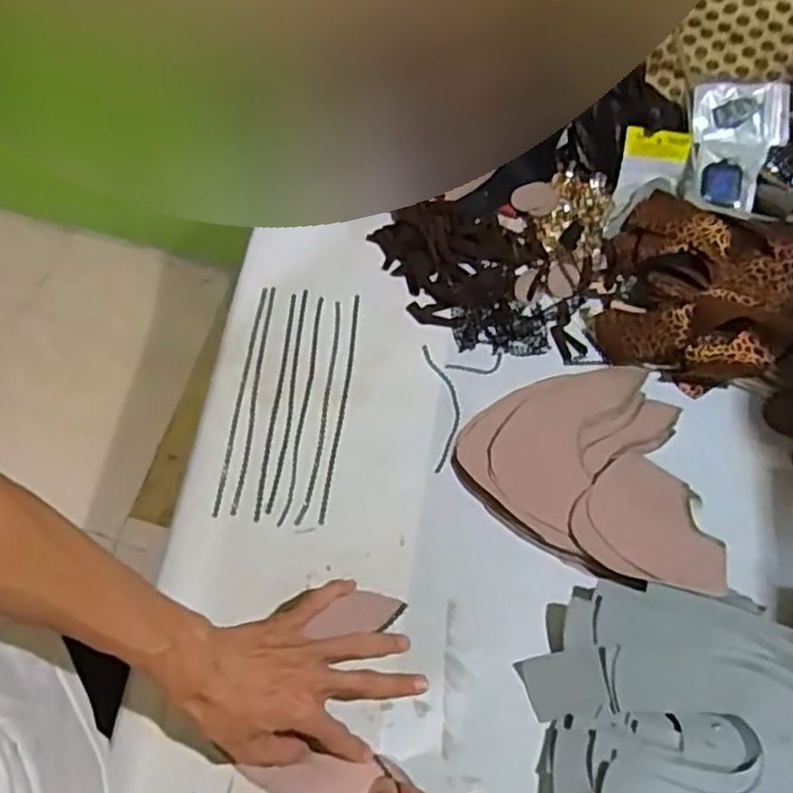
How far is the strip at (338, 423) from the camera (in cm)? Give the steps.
Edge pixels: (358, 295), (319, 525)
Physical span ~ 22.8 cm
Span in the image = sqrt((358 - 319)**2 + (525 - 295)**2) = 233 px
Focal length ~ 700 px
Depth = focal length * physical span / span in the image = 700 * 22.8 / 233 = 68.5 cm
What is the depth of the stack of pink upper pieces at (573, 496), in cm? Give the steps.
Edge pixels: (459, 432), (725, 592)
Physical span ~ 28.6 cm
Span in the image = sqrt((725 - 459)**2 + (592 - 432)**2) = 310 px
Depth = focal length * physical span / span in the image = 700 * 28.6 / 310 = 64.6 cm
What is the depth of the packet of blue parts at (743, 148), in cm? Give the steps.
Edge pixels: (736, 82), (737, 216)
Physical span ~ 14.7 cm
Span in the image = sqrt((737 - 736)**2 + (216 - 82)**2) = 134 px
Depth = focal length * physical span / span in the image = 700 * 14.7 / 134 = 76.8 cm
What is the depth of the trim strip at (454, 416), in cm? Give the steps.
Edge pixels: (426, 345), (439, 473)
Physical span ~ 12.6 cm
Span in the image = sqrt((439 - 426)**2 + (473 - 345)**2) = 129 px
Depth = focal length * physical span / span in the image = 700 * 12.6 / 129 = 68.4 cm
